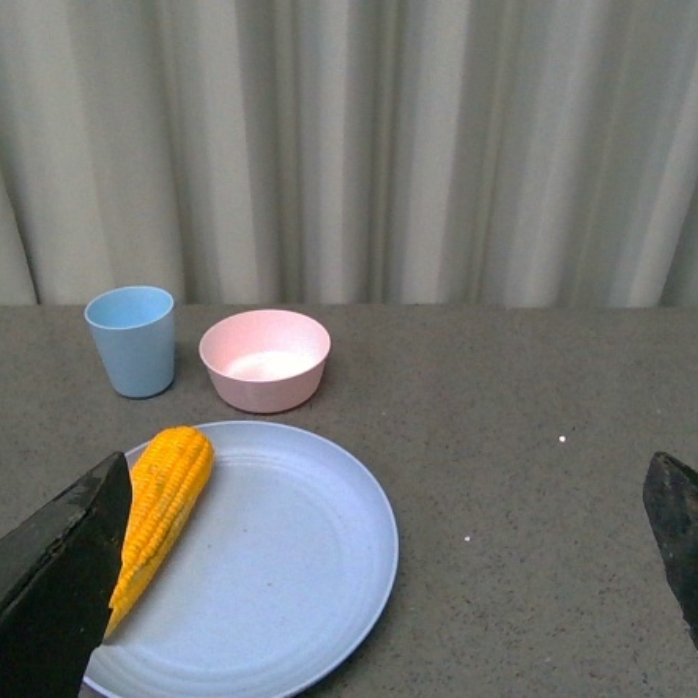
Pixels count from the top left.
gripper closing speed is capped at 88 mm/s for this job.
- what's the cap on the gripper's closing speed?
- it's capped at 88 mm/s.
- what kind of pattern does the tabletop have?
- small dark speckles
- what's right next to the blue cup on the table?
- the pink bowl is next to it, on its right.
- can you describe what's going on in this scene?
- a speckled grey-brown tabletop holds a light blue cup, a pink bowl and a pale bluish plate with a yellow ear of corn on it. dark gripper fingers show at the left and right edges. a pale grey curtain hangs behind the table.
- how much further does the gripper need to advance to be level with the plate seen at (276, 558)
- The plate seen at (276, 558) is 20.6 centimeters ahead.
- Please report the left/right offset of the plate seen at (276, 558) from the gripper.
- It comes to 4.0 centimeters left.
